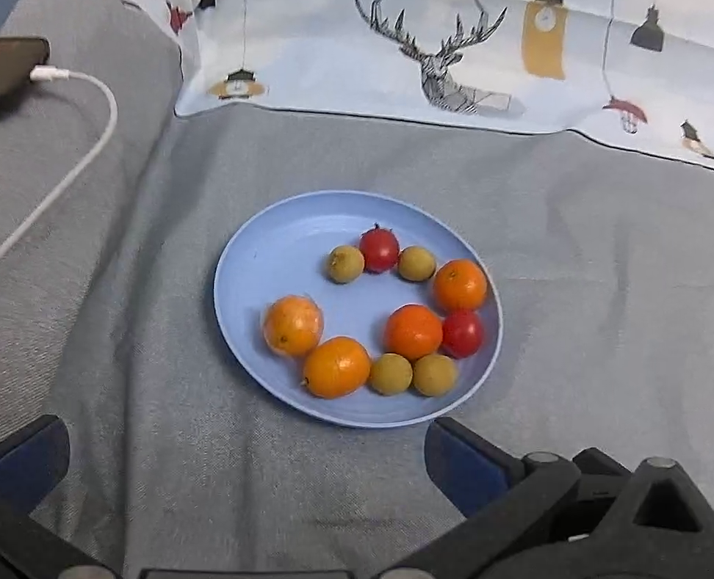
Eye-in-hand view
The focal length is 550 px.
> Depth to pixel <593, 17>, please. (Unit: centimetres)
Somewhere near 61.0 cm.
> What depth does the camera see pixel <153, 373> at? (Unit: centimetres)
About 30.9 cm from the camera.
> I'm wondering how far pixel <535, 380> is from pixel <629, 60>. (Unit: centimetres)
About 53.4 cm, straight-line.
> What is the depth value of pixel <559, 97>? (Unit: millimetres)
618 mm, roughly.
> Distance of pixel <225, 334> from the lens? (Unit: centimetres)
The camera is 32.1 cm from pixel <225, 334>.
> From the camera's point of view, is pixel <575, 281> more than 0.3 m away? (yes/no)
yes
